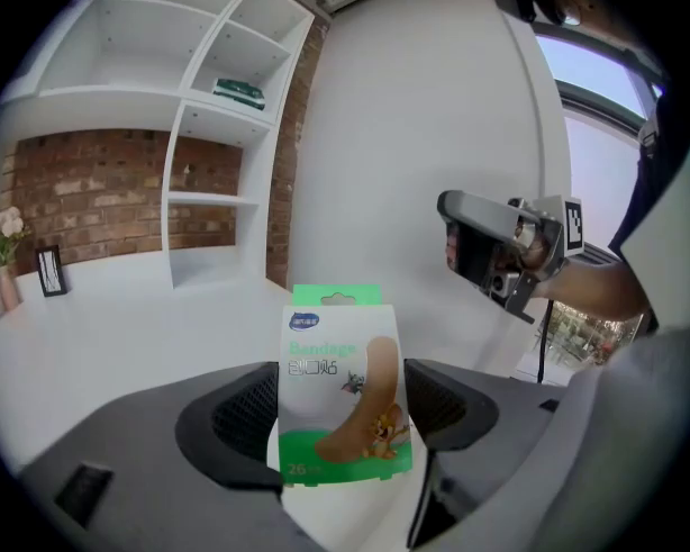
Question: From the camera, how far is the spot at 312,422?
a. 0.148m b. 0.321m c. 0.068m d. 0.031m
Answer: c. 0.068m

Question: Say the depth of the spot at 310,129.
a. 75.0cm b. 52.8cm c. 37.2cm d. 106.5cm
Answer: a. 75.0cm

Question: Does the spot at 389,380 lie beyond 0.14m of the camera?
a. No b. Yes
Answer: a. No

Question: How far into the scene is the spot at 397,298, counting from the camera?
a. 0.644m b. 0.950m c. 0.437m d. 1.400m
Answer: a. 0.644m

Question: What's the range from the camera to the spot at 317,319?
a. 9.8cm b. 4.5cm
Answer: a. 9.8cm

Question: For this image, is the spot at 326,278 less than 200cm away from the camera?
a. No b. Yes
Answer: b. Yes

